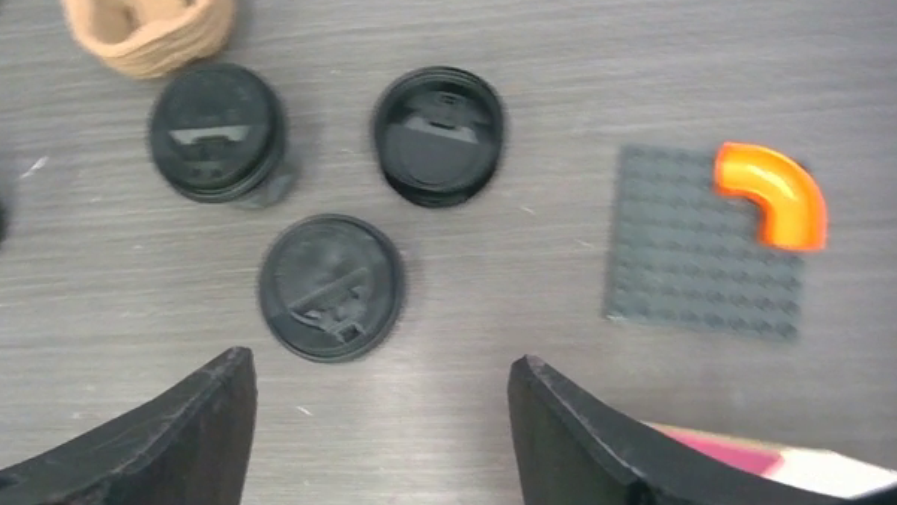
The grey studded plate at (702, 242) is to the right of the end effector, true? yes
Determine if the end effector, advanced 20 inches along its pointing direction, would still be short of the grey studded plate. no
